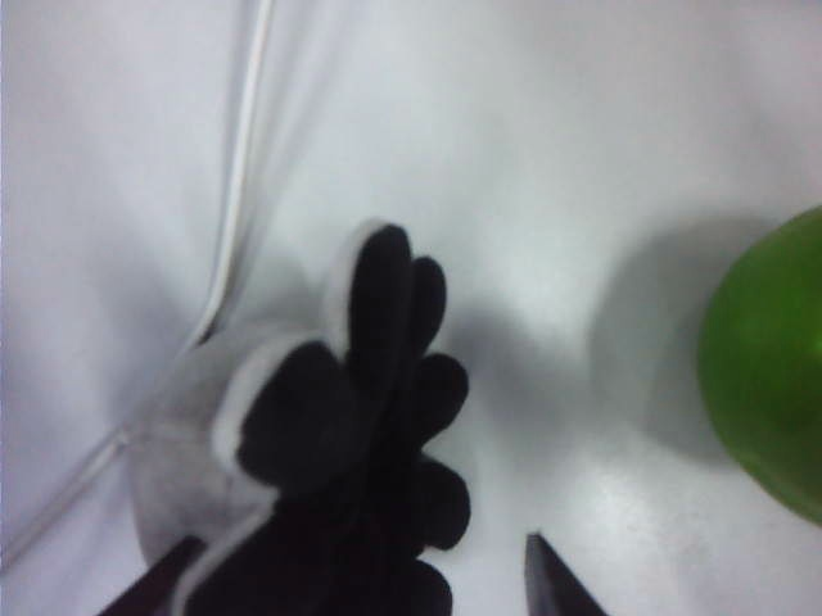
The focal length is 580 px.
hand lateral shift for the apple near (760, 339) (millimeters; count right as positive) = 78
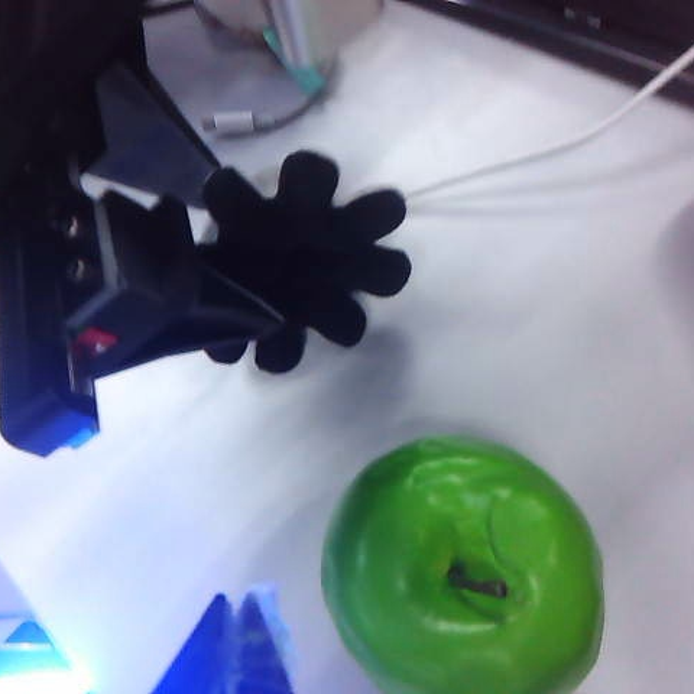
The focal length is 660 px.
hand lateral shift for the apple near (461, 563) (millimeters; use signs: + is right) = 53
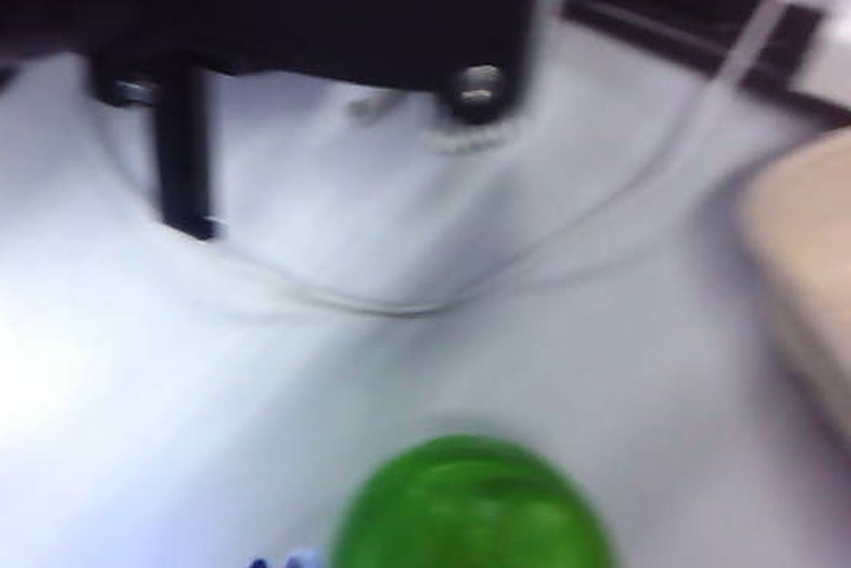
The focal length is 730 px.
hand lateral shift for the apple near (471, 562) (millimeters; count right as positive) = 40
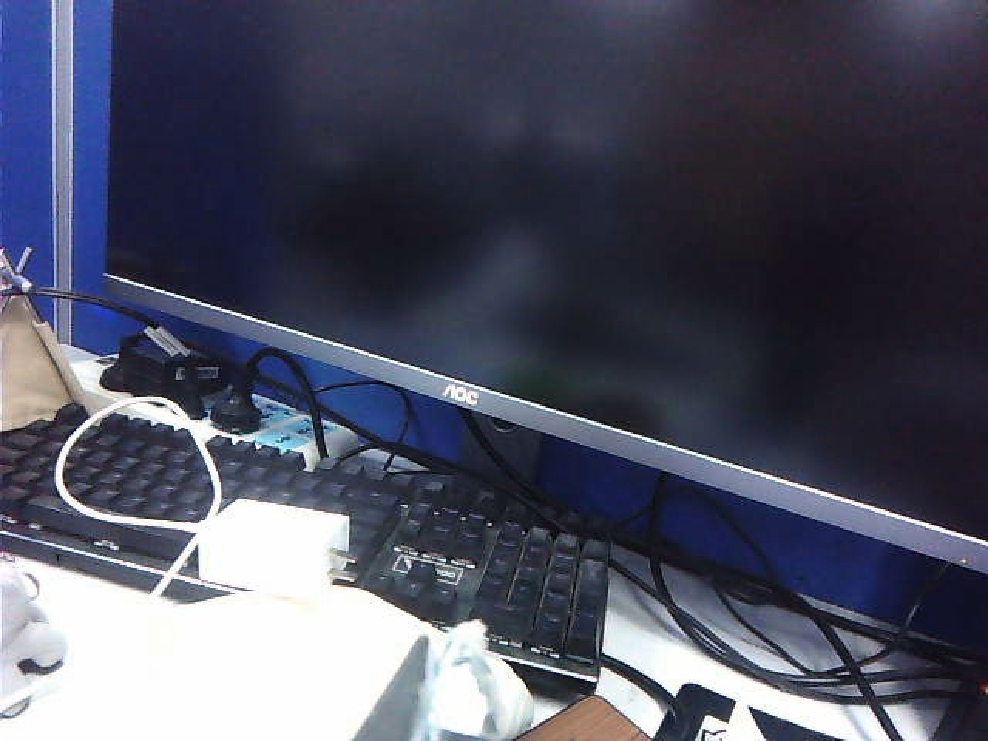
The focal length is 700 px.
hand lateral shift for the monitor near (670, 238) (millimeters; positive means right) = 92
